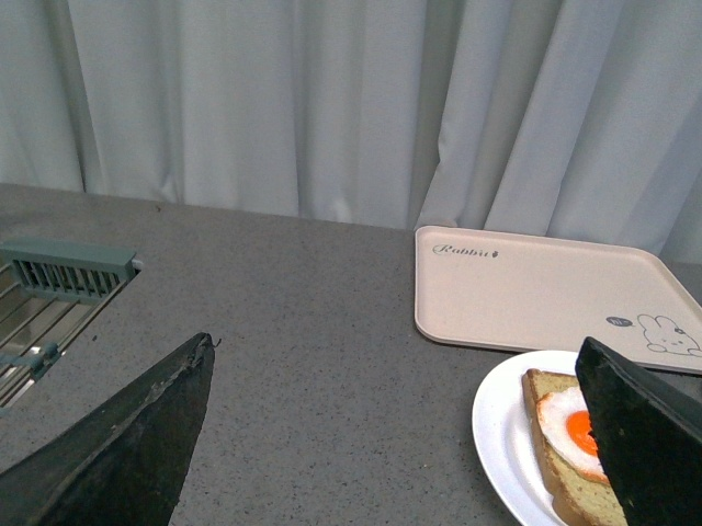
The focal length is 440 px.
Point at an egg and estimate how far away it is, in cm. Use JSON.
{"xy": [554, 404], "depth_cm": 38.6}
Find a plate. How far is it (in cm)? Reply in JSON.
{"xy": [500, 421], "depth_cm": 38.7}
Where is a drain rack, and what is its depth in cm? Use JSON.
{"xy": [57, 284], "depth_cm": 62.1}
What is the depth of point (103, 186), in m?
0.77
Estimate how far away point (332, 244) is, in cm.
67.3
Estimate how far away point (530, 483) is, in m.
0.35
